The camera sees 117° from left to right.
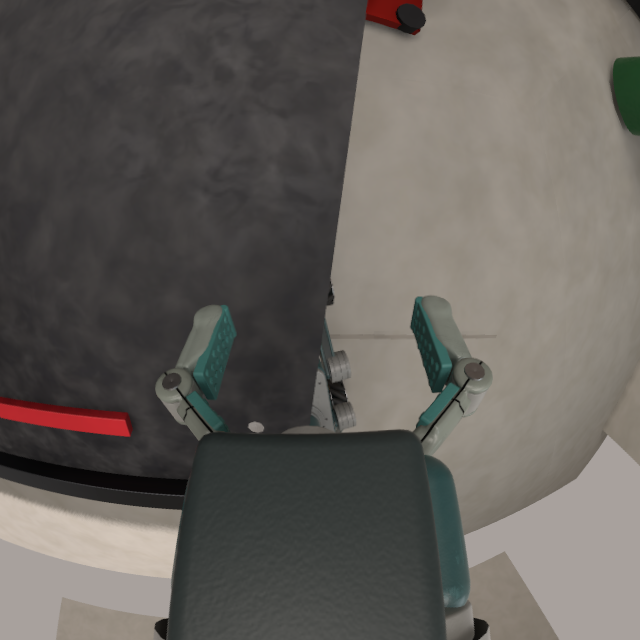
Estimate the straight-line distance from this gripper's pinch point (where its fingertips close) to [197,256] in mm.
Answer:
185

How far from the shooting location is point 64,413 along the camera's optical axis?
10.82 inches

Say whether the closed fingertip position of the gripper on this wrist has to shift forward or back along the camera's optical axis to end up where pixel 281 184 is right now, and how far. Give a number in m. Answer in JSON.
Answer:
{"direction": "forward", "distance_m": 0.129}

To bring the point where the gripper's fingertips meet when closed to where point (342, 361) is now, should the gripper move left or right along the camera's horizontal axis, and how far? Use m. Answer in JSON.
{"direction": "right", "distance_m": 0.065}

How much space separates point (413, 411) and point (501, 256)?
0.947 metres

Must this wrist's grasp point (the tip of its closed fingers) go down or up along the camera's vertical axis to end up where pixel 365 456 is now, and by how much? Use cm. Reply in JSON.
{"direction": "down", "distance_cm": 1.9}

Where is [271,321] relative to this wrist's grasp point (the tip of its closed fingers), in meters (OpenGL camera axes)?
(-0.048, -0.004, -0.181)

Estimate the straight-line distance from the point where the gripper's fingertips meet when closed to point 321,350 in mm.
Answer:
802

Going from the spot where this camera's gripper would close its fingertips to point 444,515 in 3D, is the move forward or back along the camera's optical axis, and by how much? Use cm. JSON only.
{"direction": "back", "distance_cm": 7.4}

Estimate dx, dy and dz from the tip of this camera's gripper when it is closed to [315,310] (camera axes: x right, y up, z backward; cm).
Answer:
(-0.5, 0.7, -18.6)

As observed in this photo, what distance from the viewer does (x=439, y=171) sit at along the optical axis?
1108mm

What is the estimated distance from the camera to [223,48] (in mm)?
185

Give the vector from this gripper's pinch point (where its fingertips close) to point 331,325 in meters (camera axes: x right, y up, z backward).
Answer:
(0.047, -0.025, -1.175)

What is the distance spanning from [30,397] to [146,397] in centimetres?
17.9

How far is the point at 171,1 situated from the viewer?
14.9 centimetres

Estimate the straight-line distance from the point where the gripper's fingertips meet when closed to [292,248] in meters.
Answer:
0.169

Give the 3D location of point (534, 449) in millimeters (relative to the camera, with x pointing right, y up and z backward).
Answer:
(2082, -1257, -2368)

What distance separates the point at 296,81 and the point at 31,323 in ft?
1.177

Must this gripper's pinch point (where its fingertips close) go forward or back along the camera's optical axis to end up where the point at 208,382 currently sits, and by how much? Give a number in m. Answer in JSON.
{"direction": "back", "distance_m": 0.025}

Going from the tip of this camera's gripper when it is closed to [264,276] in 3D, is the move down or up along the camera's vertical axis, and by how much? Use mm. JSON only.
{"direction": "up", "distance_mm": 37}
